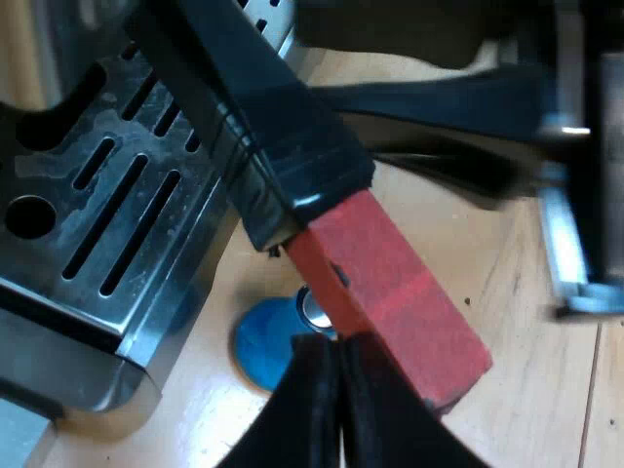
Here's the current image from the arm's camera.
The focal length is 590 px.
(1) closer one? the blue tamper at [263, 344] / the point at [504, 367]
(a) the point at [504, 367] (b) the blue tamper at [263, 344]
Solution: (b)
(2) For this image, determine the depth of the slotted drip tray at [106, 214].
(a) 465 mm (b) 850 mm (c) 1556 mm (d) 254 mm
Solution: (d)
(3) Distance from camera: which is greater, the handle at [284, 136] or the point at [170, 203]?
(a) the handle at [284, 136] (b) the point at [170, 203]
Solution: (b)
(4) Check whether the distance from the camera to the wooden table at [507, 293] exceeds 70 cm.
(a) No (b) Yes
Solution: (a)
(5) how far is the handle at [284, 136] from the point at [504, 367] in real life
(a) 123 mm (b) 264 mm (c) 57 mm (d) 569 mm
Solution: (b)
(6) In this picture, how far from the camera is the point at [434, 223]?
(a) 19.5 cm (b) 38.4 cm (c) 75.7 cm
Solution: (b)
